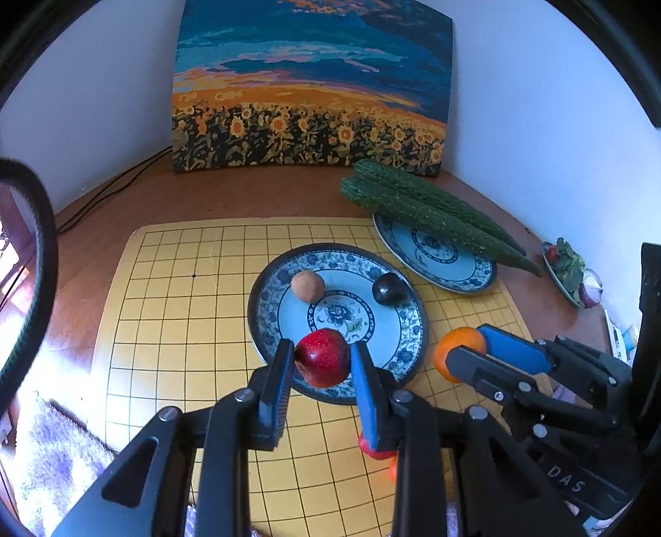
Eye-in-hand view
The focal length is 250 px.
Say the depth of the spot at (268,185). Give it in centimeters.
It's 32.5 cm away.

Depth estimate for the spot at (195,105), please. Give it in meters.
About 0.270 m from the camera.

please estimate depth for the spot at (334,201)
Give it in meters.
Looks like 0.322 m.

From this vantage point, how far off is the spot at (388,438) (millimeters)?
Its depth is about 64 mm.

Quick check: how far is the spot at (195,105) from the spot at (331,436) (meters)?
approx 0.427 m

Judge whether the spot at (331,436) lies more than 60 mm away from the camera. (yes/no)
Yes

